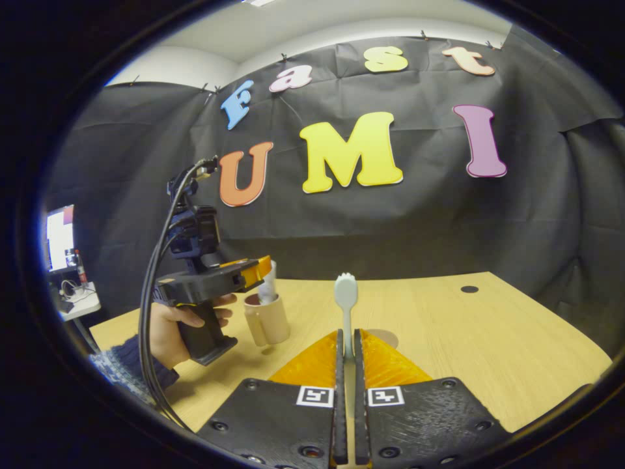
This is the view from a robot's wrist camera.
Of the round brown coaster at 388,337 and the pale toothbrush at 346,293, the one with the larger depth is the round brown coaster.
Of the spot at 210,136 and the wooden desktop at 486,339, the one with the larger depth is the spot at 210,136.
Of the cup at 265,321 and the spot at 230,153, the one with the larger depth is the spot at 230,153.
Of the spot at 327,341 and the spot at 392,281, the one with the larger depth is the spot at 392,281.
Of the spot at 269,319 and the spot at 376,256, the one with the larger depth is the spot at 376,256.
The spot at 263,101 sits 87.3 centimetres from the camera.
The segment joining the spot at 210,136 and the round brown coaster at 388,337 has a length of 135.5 centimetres.
